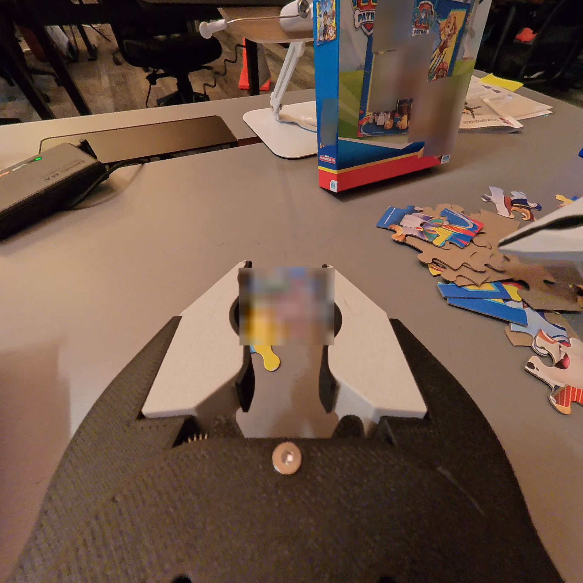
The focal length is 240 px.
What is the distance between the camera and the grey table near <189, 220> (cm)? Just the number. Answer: 26.2
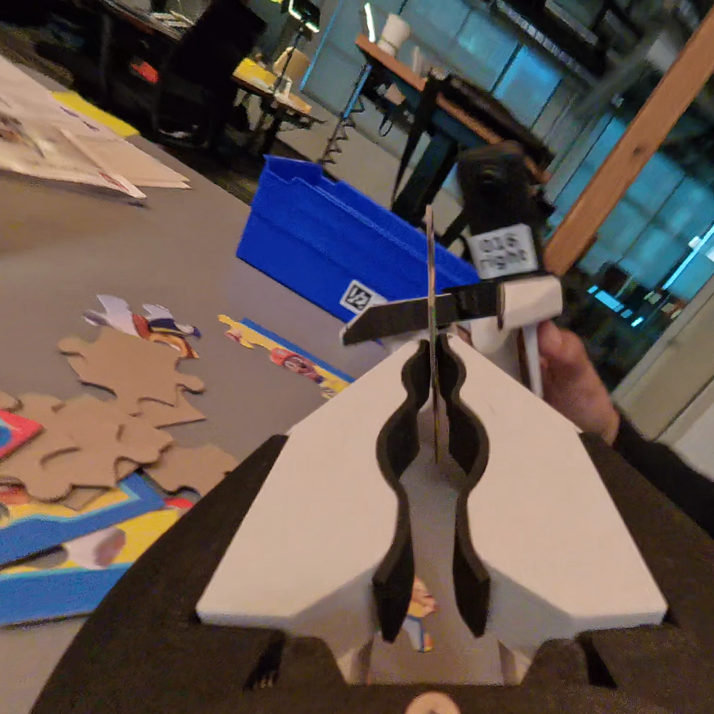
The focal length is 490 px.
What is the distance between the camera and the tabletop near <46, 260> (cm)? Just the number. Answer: 35.1
